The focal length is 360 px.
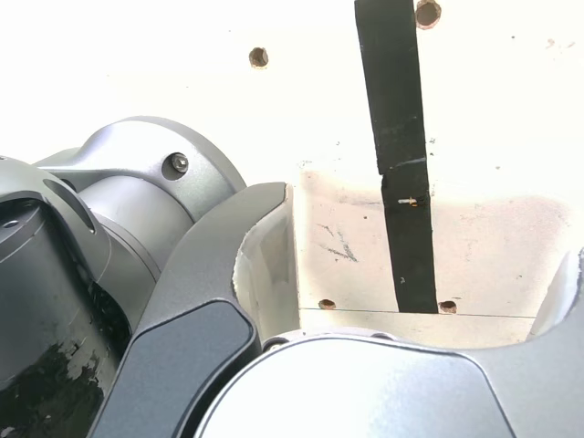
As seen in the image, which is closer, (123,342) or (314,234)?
(123,342)

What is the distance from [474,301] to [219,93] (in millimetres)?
156

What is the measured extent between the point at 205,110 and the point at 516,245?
0.150m

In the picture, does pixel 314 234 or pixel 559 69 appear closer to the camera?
pixel 559 69

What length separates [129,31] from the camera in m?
0.153

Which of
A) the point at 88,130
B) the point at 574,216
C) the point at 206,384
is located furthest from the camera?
the point at 88,130

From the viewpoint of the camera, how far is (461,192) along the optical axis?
0.148m

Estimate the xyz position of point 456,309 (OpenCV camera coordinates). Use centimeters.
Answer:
(8.5, 4.6, 18.1)

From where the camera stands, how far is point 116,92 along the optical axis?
17.0cm

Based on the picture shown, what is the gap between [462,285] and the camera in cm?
17.2

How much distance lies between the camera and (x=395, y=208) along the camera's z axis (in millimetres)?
161

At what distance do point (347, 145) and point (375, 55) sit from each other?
3.7 centimetres

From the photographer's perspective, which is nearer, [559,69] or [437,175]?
[559,69]

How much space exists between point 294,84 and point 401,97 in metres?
0.043

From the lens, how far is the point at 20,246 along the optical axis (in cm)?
8.9

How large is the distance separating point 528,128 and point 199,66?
13.2cm

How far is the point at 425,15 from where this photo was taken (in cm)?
12.0

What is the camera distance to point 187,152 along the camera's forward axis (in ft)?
0.534

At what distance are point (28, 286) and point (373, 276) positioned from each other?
0.478 ft

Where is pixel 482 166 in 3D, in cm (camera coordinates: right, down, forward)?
(7.7, -2.1, 14.0)

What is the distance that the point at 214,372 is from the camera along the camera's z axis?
0.199ft

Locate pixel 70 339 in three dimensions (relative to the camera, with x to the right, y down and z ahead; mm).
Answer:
(-65, 36, 105)

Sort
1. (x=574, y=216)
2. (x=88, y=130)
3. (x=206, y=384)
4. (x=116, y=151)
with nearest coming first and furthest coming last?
(x=206, y=384), (x=574, y=216), (x=116, y=151), (x=88, y=130)
